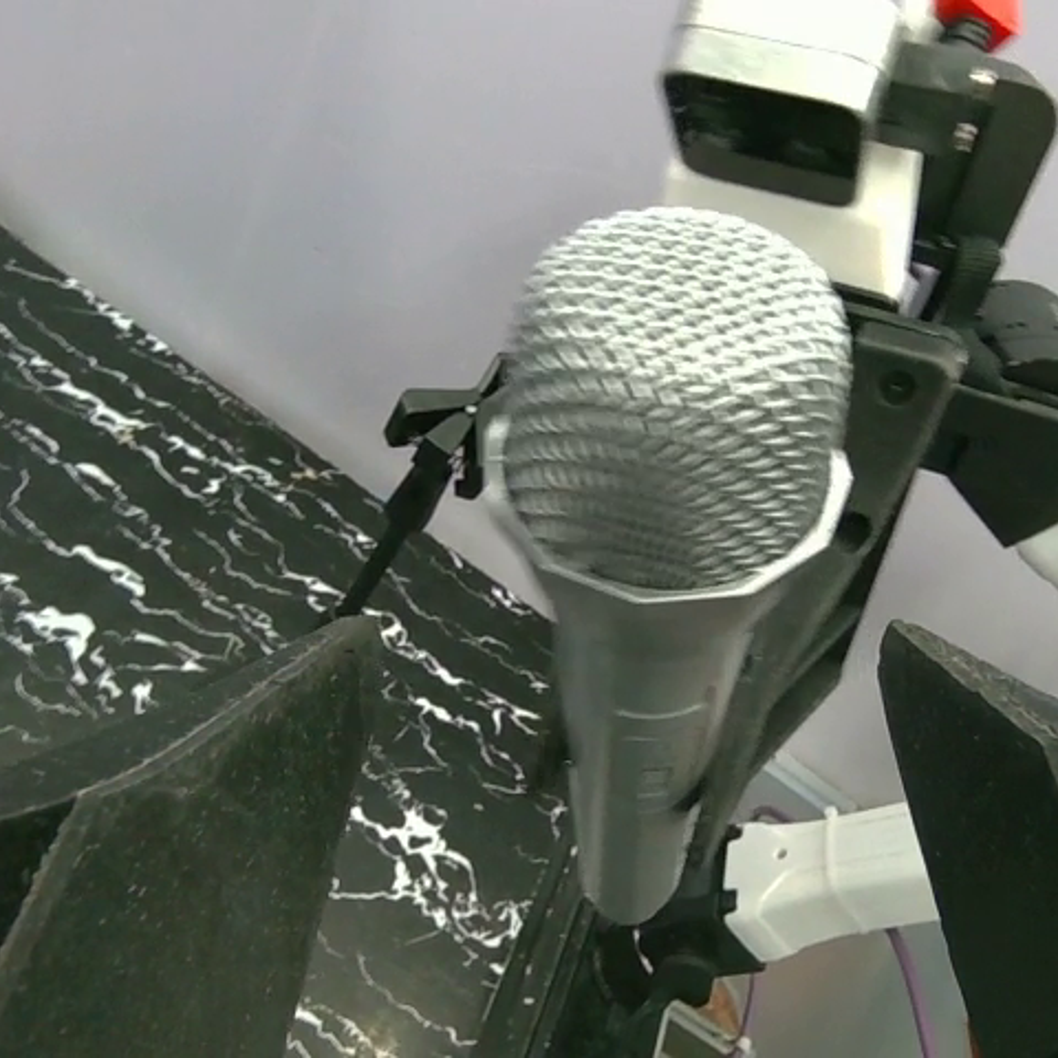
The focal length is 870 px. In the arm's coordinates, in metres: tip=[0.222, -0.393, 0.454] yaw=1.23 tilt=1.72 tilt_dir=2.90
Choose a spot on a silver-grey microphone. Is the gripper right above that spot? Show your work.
Silver-grey microphone: pixel (668, 468)
Where the gripper would land: (582, 690)
Error right in the picture ≈ -0.025 m (measured parallel to the ground, though from here the point appears right of the landing spot)
Error up in the picture ≈ -0.024 m (measured parallel to the ground, though from here the point appears above the landing spot)
Picture right, in the arm's axes = (cos(yaw), sin(yaw)) = (cos(1.23), sin(1.23)) = (0.334, 0.942)
Picture up, in the arm's axes = (-sin(yaw), cos(yaw)) = (-0.942, 0.334)
Move = error right × picture right + error up × picture up = -0.025 × (0.334, 0.942) + (-0.024) × (-0.942, 0.334) = (0.014, -0.032) m
Goal = tip + move = (0.222, -0.393) + (0.014, -0.032) = (0.236, -0.425) m
Length of the move = √(0.014² + (-0.032)²) = 0.035 m
Lined up (within 0.02 m)? 0.035 ≥ 0.02, so no
